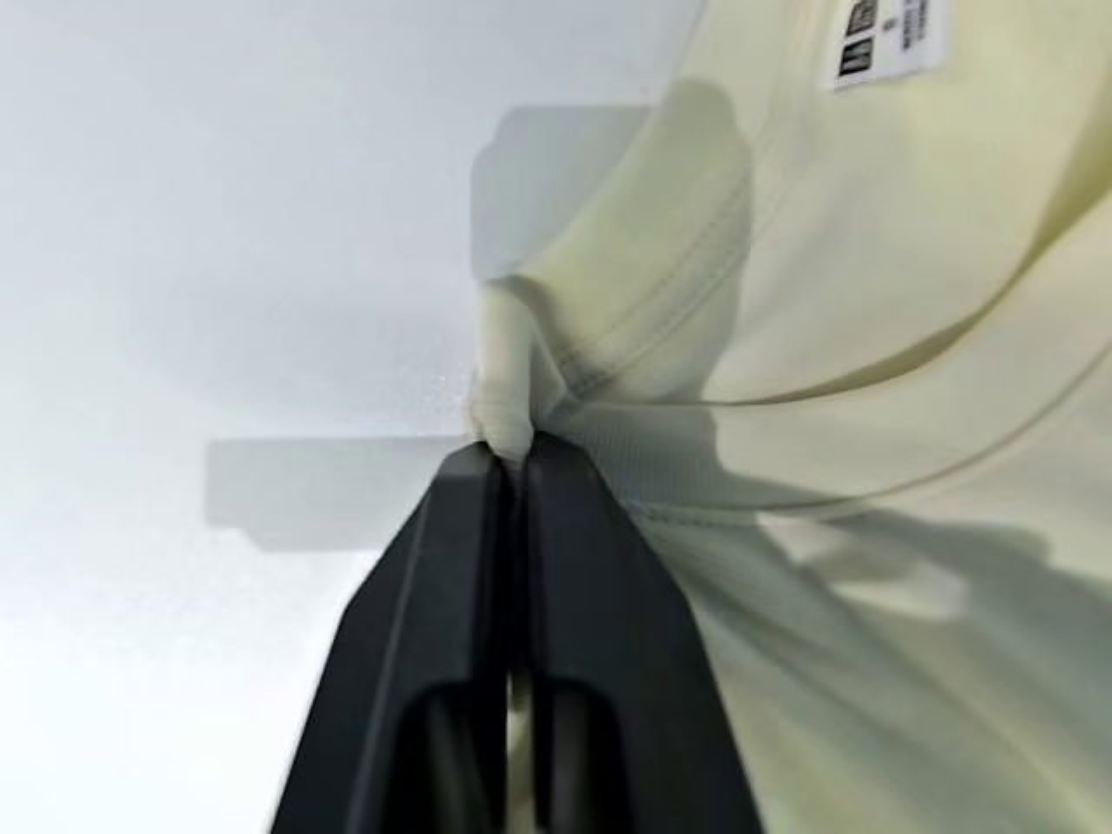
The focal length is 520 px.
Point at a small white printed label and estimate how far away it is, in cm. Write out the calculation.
Pixel: (883, 39)
Opposite edges: (843, 45), (944, 45)
Apparent size = 944 - 843 = 101 px
Physical size ≈ 1.8 cm
Depth = focal length × physical size / apparent size = 520 × 1.8 / 101 = 9.3 cm
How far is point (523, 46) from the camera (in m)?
0.10
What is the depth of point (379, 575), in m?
0.06
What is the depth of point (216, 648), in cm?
10.1
